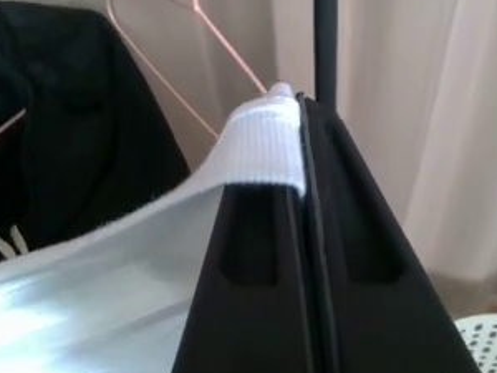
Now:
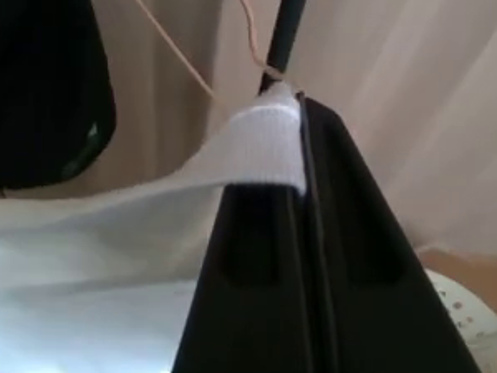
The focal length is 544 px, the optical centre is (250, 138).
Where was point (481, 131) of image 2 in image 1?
out of view
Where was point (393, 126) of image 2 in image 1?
[473, 175]
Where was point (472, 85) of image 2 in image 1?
out of view
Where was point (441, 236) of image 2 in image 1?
out of view
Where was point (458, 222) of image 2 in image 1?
out of view
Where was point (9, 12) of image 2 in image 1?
[97, 140]
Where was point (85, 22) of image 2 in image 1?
[161, 134]
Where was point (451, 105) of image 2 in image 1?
out of view
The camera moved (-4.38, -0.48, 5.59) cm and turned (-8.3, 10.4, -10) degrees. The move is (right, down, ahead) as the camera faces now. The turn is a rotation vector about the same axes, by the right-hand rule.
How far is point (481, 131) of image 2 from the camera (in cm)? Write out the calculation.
Match in image 1: out of view, so can't triangulate
Depth: about 101.9 cm
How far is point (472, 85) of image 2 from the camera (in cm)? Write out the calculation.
Match in image 1: out of view, so can't triangulate
Depth: about 89.5 cm
